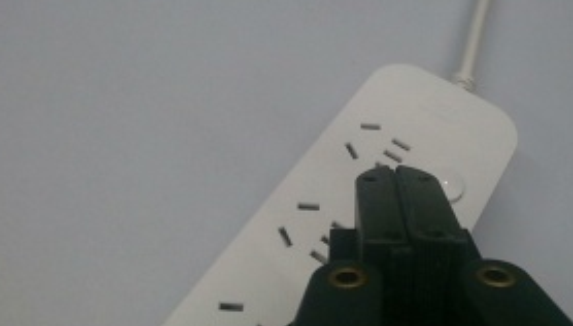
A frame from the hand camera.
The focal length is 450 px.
The actual distance between the spot at [506, 85] and the spot at [64, 71] is close to 220 millimeters.
The actual distance between the spot at [260, 261] and the spot at [104, 93] is close to 129 millimeters.
The actual distance between the spot at [376, 23] and the spot at [194, 60] is close to 98 millimeters.
Depth-wise, of the spot at [512, 236] and the spot at [194, 60], the nearer is the spot at [512, 236].
The camera's distance to the spot at [506, 85] comes out to 217 millimeters.
